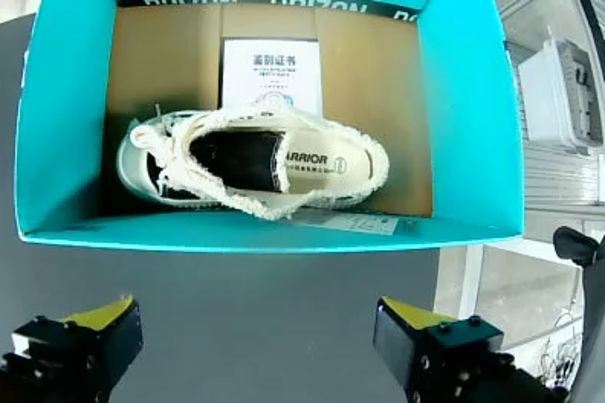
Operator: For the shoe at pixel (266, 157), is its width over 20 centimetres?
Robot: nope
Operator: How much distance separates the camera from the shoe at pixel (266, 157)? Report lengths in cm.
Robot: roughly 27.4 centimetres
